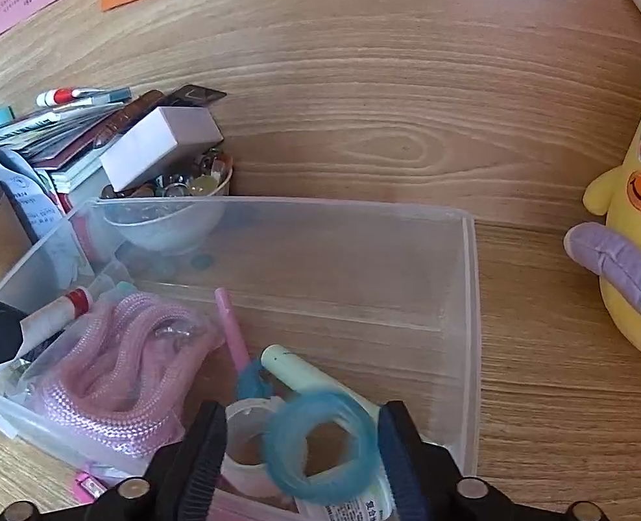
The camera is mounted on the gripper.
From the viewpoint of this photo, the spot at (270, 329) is 244 millimetres away.
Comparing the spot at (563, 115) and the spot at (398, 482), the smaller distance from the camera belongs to the spot at (398, 482).
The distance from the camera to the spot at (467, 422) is 107 millimetres.
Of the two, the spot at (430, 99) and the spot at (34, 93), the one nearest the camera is the spot at (430, 99).
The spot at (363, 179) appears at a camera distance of 324 millimetres.
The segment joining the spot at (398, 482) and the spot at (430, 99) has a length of 261 millimetres.
